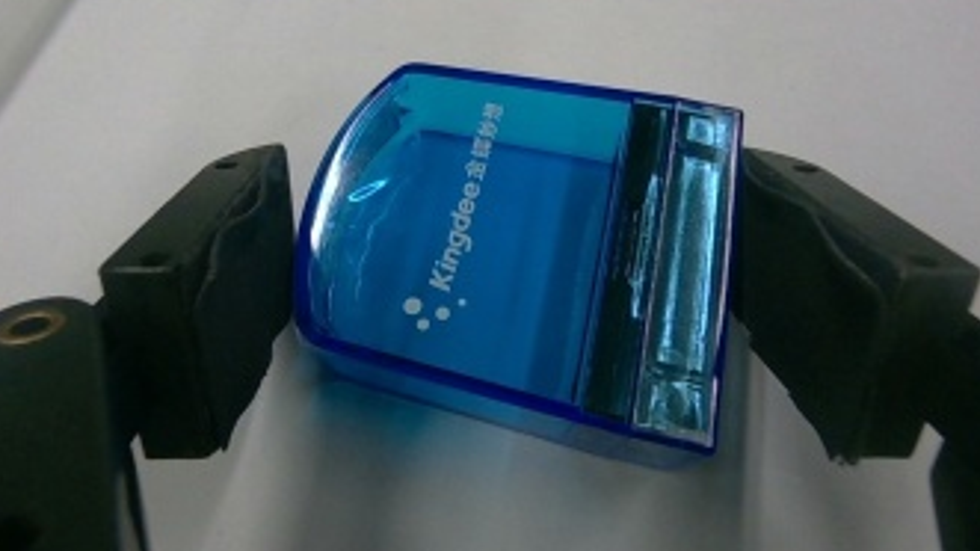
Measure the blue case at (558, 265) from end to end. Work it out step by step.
Real span ≈ 5.5 cm
Edge pixels: (299, 232), (728, 287)
Span in the image = √((728 − 299)² + (287 − 232)²) = 433 px
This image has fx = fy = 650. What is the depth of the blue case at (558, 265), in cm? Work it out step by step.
Depth = focal length × real span ÷ span in the image = 650 × 5.5 ÷ 433 = 8.3 cm
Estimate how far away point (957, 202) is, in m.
0.111
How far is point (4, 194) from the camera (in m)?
0.115
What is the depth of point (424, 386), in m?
0.085
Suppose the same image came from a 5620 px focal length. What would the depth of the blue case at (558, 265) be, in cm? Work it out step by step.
Depth = focal length × real span ÷ span in the image = 5620 × 5.5 ÷ 433 = 71.4 cm
